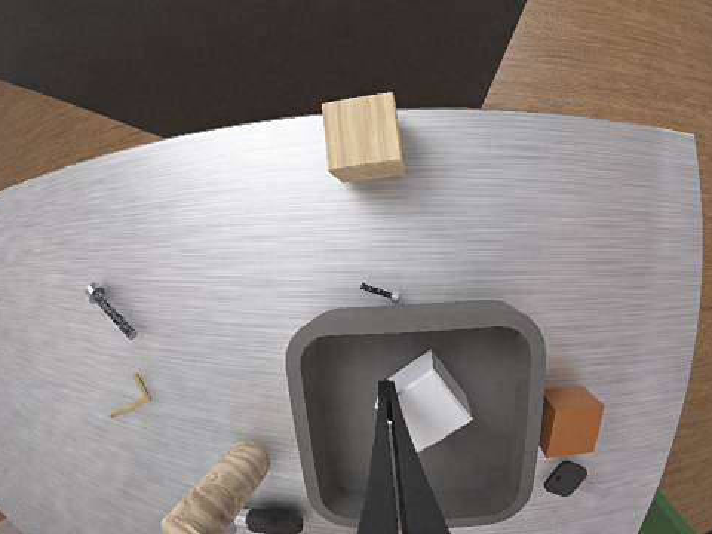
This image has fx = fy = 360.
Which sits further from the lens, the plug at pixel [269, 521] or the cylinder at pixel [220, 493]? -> plug
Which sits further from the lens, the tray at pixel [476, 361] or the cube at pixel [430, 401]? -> tray
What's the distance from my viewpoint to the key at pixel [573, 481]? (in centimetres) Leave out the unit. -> 17.0
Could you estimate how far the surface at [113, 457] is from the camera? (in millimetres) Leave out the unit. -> 239
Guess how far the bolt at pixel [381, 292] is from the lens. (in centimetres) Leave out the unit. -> 18.3
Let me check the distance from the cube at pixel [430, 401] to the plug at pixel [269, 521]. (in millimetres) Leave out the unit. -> 152
